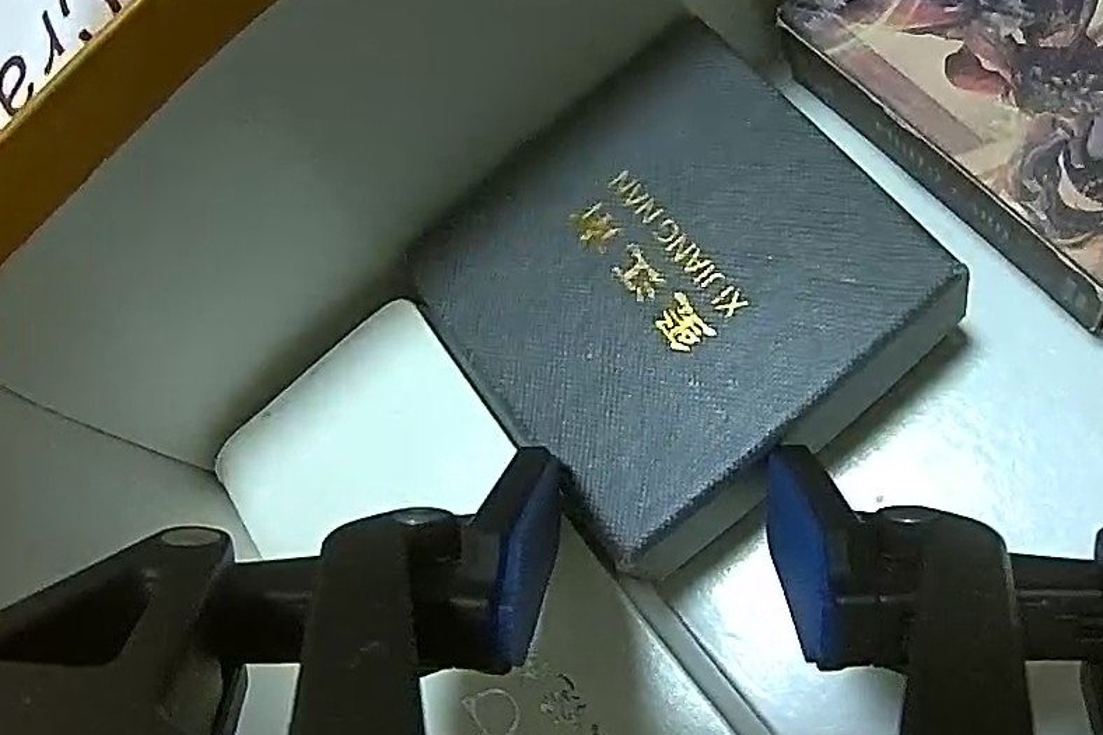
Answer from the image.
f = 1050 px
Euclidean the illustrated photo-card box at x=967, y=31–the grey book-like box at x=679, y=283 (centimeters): 6.8
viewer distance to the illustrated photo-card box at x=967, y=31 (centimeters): 17.3
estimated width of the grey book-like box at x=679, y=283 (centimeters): 6.3
